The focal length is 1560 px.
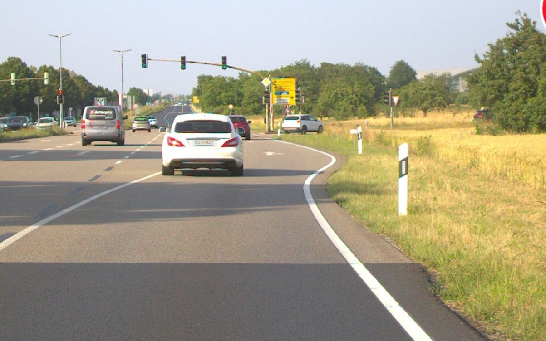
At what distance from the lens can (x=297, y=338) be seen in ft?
34.5

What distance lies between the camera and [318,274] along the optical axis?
1448 centimetres

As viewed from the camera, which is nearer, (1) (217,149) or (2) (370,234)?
(2) (370,234)

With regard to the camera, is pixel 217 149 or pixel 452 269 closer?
pixel 452 269

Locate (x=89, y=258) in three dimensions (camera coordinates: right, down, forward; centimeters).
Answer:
(-186, 89, 1579)

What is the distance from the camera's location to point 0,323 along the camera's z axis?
1106 centimetres

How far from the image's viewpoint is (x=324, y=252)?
54.7ft

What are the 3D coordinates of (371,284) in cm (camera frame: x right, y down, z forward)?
(85, 99, 1359)

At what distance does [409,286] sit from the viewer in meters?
13.7

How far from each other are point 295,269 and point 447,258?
1489 mm

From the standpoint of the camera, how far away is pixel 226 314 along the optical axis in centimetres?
1164

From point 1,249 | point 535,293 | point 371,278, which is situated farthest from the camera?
point 1,249

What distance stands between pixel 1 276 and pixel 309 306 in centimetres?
350

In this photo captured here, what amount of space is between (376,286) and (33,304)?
3093 millimetres

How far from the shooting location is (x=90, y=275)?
46.7 ft

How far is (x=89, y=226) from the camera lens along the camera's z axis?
19.9 metres

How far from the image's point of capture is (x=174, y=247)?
17.3 m

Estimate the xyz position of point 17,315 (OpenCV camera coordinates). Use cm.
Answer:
(-187, 106, 1139)

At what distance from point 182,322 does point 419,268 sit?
14.2ft

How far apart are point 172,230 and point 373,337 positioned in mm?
9122

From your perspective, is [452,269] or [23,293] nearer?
[23,293]

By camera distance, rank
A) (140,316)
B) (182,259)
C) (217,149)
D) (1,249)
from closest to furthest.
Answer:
1. (140,316)
2. (182,259)
3. (1,249)
4. (217,149)

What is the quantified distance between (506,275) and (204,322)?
406 centimetres
